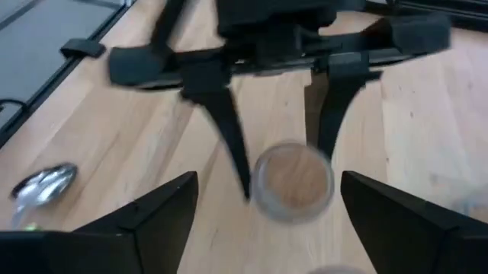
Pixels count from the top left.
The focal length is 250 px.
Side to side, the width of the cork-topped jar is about 3.9 centimetres.
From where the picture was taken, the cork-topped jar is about 11.6 centimetres away.
